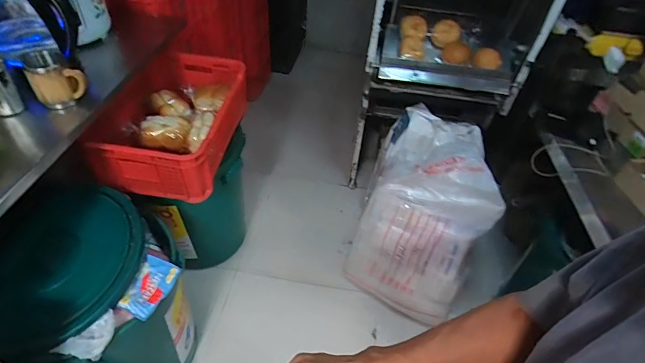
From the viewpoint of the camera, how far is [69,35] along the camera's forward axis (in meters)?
0.862

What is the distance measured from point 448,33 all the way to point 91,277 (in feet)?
4.069

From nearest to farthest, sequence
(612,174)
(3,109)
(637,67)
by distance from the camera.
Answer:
(3,109)
(612,174)
(637,67)

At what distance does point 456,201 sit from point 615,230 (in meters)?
0.405

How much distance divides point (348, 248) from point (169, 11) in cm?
111.2

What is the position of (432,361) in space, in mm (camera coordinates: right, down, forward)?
(116, 189, 388)

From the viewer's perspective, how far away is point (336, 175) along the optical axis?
6.374 ft

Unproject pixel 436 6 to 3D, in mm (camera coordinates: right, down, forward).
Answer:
(432, -665, 1401)

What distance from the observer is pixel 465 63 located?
1223mm

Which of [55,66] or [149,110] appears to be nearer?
[55,66]

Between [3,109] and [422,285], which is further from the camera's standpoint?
[422,285]

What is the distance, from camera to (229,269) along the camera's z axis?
1.468 meters

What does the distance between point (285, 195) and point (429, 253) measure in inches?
36.62

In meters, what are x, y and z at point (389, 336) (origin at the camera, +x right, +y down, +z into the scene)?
(0.245, 0.566, 1.352)

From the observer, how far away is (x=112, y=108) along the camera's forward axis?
111.3 cm

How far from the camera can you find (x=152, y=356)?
3.507ft

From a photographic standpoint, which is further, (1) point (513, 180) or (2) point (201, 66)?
(1) point (513, 180)

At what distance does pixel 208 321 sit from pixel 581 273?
1.279 meters

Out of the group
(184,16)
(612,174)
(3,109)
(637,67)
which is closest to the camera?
(3,109)

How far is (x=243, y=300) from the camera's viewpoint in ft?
4.652

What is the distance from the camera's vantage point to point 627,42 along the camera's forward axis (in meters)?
1.090

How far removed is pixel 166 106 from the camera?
121.1cm

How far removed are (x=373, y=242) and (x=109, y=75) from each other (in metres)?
0.999
